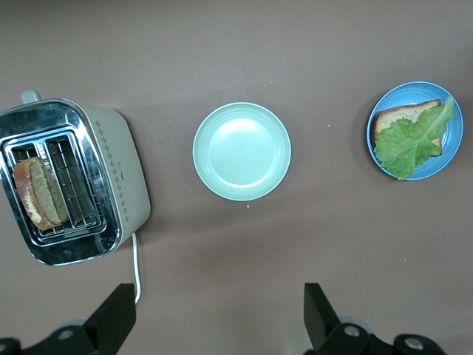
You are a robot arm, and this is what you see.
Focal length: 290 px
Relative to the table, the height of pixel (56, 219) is 19.7 centimetres.
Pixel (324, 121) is 0.0 centimetres above the table.
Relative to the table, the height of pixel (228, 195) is 1.7 centimetres.
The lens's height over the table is 60.5 centimetres.
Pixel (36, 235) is 18.5 centimetres above the table.
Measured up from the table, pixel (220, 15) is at 0.0 centimetres.
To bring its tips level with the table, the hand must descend 45.2 centimetres.
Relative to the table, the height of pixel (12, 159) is 18.3 centimetres.
